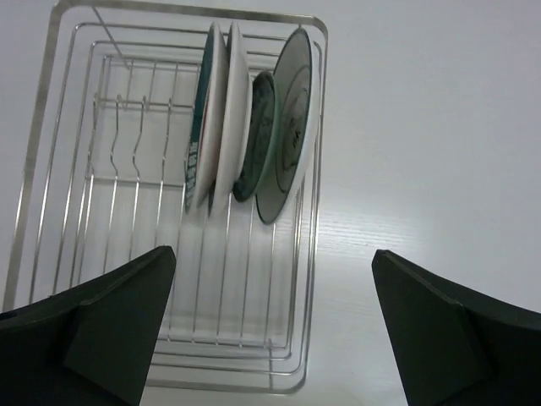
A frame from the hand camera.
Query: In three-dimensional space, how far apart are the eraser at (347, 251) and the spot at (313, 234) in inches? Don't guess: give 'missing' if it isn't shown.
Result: missing
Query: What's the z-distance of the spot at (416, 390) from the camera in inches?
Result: 4 in
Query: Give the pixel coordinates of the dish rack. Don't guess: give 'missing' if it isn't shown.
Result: (51, 169)
